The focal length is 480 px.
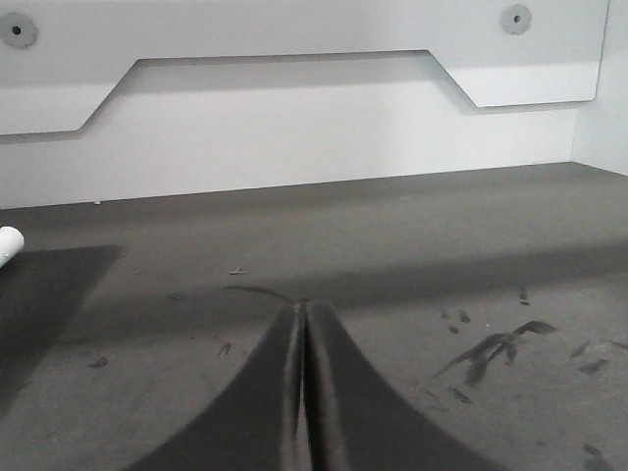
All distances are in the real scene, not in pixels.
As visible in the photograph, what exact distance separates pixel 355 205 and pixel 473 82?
36.5 cm

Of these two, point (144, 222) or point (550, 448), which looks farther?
point (144, 222)

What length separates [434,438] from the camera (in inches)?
2.57

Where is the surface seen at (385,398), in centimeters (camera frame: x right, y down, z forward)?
(1.3, 2.9, 7.6)

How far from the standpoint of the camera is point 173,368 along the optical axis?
1.261 ft

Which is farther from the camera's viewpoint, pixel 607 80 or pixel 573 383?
pixel 607 80

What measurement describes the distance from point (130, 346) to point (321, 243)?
11.61 inches

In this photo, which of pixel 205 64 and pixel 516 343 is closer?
pixel 516 343

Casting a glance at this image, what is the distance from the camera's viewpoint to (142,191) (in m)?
0.885

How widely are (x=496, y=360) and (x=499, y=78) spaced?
71.8 cm

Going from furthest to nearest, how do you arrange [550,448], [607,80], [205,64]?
[607,80] → [205,64] → [550,448]

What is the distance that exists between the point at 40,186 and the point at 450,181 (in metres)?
0.743

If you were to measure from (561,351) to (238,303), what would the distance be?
28.9 centimetres

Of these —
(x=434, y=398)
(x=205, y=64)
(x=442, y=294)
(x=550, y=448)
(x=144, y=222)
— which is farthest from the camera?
(x=205, y=64)

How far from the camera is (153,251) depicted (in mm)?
639

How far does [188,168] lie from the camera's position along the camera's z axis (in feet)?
2.912

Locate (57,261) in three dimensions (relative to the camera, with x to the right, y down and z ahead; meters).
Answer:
(-0.307, 0.057, 0.616)

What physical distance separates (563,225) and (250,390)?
713 millimetres

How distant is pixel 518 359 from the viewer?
15.21 inches

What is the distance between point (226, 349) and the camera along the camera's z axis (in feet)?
1.341

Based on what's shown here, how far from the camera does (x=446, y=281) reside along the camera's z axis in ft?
1.727

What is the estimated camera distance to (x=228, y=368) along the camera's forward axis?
1.256 ft

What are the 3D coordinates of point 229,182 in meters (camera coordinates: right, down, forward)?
(-0.137, -0.064, 0.912)
